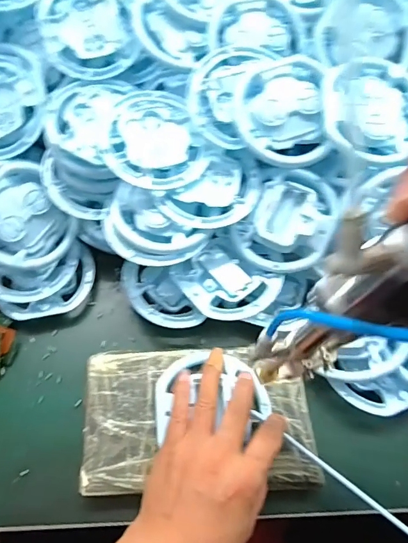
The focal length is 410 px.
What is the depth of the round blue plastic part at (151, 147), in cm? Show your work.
Edges: (103, 154), (212, 154)
Real size ≈ 10.3 cm
Size in pixels = 212 - 103 = 109 px
Depth = focal length × real size / size in pixels = 410 × 10.3 / 109 = 38.7 cm
